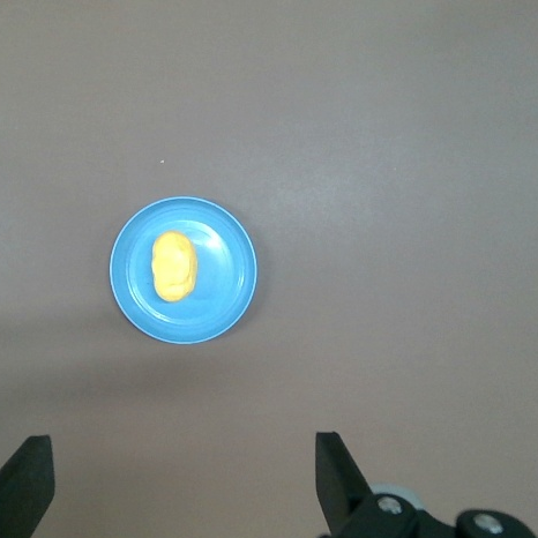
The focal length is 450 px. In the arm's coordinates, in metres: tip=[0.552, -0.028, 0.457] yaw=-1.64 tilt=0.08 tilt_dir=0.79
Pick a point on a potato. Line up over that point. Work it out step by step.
Potato: at (176, 267)
Spot straight below the gripper: (223, 300)
Gap right in the picture ≈ -0.058 m
Gap up in the picture ≈ 0.049 m
Picture right, in the arm's axes = (cos(yaw), sin(yaw)) = (cos(-1.64), sin(-1.64)) = (-0.069, -0.998)
Picture up, in the arm's axes = (-sin(yaw), cos(yaw)) = (0.998, -0.069)
Move = gap right × picture right + gap up × picture up = -0.058 × (-0.069, -0.998) + 0.049 × (0.998, -0.069) = (0.053, 0.055) m
New position = tip + move = (0.552, -0.028) + (0.053, 0.055) = (0.605, 0.027) m
Length of the move = √(0.053² + 0.055²) = 0.076 m
Already lined up (within 0.02 m)? 0.076 ≥ 0.02, so no
